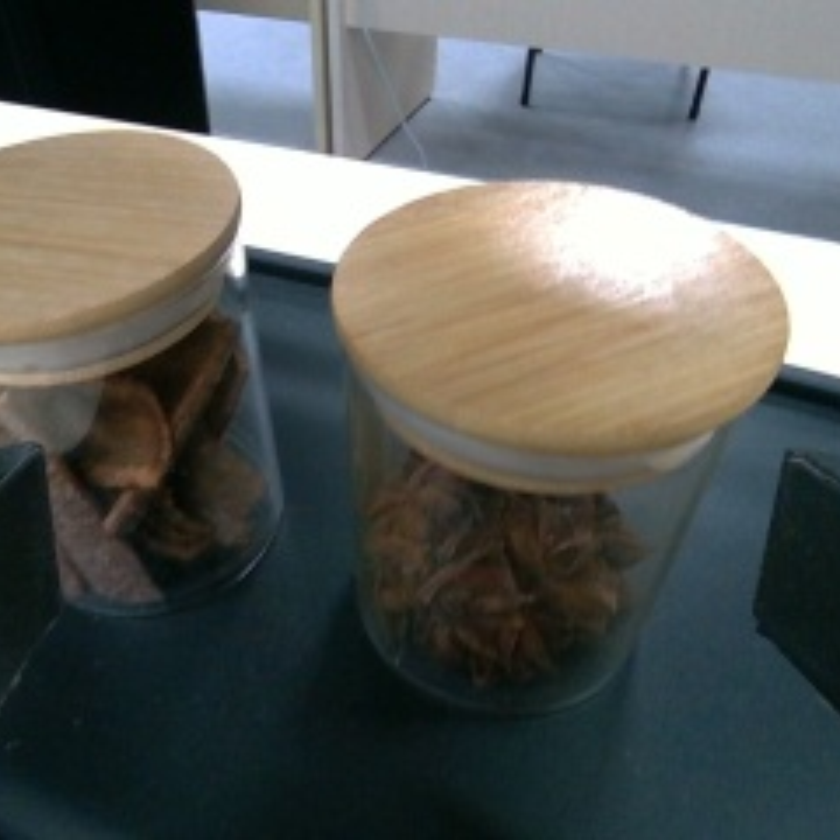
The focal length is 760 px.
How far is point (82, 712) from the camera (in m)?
0.161
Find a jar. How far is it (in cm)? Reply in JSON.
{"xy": [561, 320], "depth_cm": 11.1}
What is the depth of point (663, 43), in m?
1.308
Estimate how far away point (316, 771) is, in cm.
15.0
